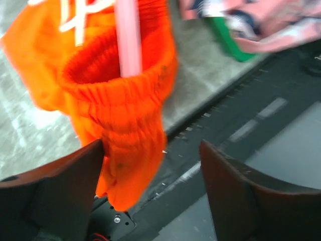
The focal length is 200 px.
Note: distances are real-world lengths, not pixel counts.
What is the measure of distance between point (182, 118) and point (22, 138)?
256 mm

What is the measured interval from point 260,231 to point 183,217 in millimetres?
321

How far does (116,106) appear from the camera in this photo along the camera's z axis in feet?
0.371

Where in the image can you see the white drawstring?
[80, 22]

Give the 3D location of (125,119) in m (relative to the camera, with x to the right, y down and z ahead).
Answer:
(-0.020, -0.001, 0.117)

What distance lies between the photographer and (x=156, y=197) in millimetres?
342

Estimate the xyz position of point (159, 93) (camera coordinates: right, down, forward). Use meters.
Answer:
(0.000, -0.018, 0.123)

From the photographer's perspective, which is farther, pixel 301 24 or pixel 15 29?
pixel 15 29

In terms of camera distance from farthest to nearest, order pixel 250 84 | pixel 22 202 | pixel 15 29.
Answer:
pixel 250 84 → pixel 15 29 → pixel 22 202

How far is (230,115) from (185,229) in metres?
0.223

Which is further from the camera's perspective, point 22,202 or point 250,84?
point 250,84

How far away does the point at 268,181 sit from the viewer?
0.242 ft

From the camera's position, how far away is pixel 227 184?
89mm

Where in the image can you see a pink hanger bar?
[128,40]

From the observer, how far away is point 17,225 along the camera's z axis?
6.3 centimetres

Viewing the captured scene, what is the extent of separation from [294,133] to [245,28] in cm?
22.1

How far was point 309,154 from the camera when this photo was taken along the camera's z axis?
365 millimetres

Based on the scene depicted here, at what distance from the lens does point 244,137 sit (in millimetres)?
343

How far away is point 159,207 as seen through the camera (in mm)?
346

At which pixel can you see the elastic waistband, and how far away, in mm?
(120, 95), 109 mm
